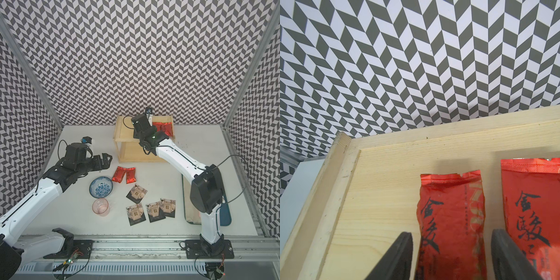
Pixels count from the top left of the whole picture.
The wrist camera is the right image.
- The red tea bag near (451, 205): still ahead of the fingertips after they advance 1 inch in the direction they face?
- No
